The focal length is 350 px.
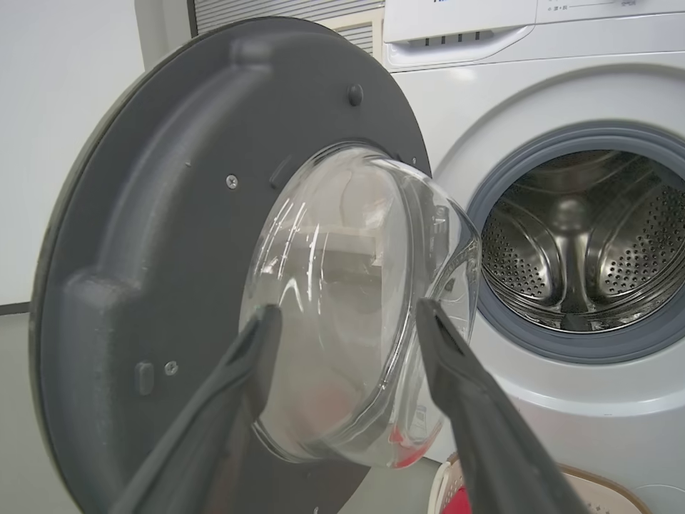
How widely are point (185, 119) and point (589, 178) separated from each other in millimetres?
726

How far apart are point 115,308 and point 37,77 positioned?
1.513 metres

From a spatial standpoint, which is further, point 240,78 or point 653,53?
point 653,53

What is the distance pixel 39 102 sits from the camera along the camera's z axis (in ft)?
3.882

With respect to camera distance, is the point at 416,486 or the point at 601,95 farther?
the point at 416,486

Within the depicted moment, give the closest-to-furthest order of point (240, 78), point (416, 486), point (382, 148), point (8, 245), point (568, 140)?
point (240, 78)
point (382, 148)
point (568, 140)
point (416, 486)
point (8, 245)

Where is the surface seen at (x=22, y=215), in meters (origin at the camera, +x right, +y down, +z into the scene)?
(-1.182, -0.151, 1.276)

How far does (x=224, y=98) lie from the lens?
0.182 meters

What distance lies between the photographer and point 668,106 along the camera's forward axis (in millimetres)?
347

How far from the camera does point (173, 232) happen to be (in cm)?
16.3

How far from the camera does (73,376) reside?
14.7 centimetres

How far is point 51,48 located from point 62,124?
24.9 centimetres

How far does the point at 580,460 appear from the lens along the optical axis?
19.75 inches

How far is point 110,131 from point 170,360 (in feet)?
0.362

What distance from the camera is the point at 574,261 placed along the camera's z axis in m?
0.709

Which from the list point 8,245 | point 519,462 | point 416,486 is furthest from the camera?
point 8,245

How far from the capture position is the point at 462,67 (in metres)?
0.425

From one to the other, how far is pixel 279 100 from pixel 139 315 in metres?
0.138

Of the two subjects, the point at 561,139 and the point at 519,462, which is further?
the point at 561,139

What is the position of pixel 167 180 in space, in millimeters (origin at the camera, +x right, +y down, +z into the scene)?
(-82, -36, 164)

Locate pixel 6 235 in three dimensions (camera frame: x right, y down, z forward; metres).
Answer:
(-1.245, -0.080, 1.276)

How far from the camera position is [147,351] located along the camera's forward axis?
16.1 cm

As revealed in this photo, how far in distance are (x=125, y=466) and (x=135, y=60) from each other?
1449 millimetres
